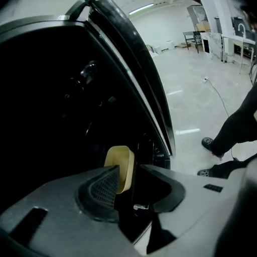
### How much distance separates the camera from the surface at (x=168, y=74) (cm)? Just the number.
161

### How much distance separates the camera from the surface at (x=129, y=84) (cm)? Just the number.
16

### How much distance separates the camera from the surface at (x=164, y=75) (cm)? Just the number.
171

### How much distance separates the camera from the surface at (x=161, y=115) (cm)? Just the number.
25

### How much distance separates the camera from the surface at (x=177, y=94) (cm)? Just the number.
118

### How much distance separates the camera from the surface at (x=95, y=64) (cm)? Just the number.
11

